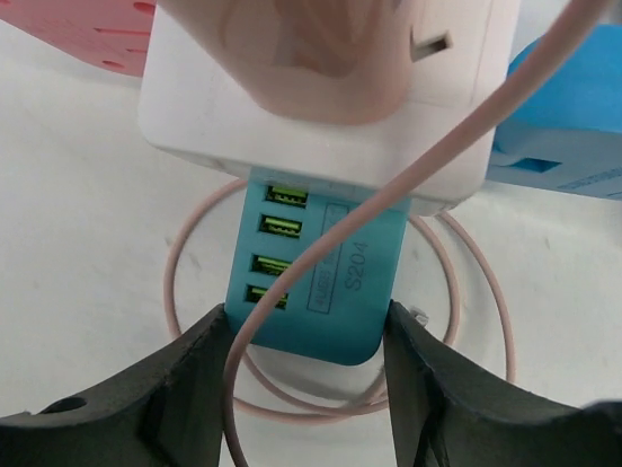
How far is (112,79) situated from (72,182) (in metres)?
0.042

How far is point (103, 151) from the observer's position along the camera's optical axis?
0.171m

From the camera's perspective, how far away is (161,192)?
0.172m

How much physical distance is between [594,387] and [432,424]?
12.7 centimetres

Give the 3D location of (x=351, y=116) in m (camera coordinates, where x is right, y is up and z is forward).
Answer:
(0.008, 0.024, 0.089)

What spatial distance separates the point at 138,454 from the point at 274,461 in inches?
4.79

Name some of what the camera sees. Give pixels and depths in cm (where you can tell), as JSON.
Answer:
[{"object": "teal plastic charger plug", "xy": [340, 269], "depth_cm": 13.1}, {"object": "thin pink cable", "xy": [453, 156]}, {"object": "pink power strip", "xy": [47, 9], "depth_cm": 11.6}, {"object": "blue plastic adapter", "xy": [611, 111]}, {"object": "white square socket block", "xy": [194, 111], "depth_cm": 9.8}]

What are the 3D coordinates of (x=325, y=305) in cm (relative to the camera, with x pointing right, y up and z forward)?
(0.4, -2.2, 13.3)

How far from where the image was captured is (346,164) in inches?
3.75

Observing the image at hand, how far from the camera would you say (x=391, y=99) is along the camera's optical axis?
8.7 cm

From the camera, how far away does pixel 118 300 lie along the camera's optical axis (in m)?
0.177

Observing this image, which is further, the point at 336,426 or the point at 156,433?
the point at 336,426

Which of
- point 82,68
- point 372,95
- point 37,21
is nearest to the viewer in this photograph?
point 372,95

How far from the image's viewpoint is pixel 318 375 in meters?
0.177

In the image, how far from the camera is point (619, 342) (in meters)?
0.171

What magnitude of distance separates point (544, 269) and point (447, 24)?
11.9cm

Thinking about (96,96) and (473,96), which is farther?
(96,96)

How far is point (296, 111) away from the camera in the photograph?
0.295 feet
